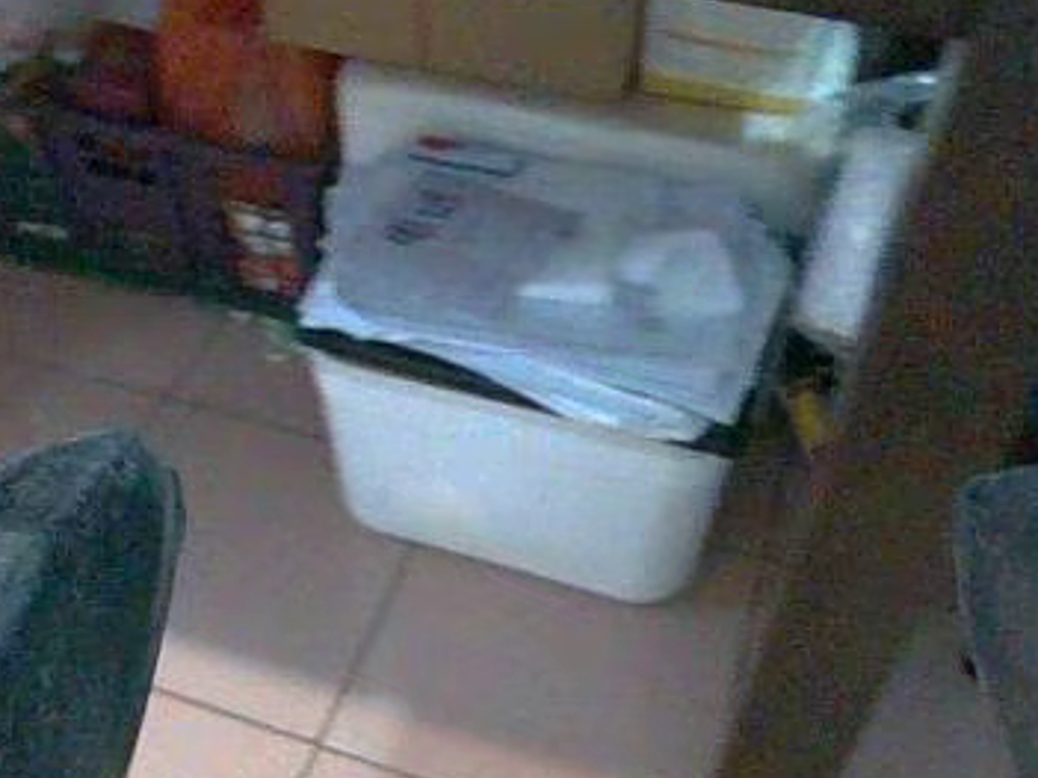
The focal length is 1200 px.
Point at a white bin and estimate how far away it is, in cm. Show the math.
Position in the image: (595, 510)
Opposite edges: (331, 439), (706, 536)
Span in the image = √((706 − 331)² + (536 − 439)²) = 387 px
Real span ≈ 29.0 cm
Depth = focal length × real span ÷ span in the image = 1200 × 29.0 ÷ 387 = 89.9 cm
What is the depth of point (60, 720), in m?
0.075
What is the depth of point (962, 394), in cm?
43.9
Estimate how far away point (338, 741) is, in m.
0.876
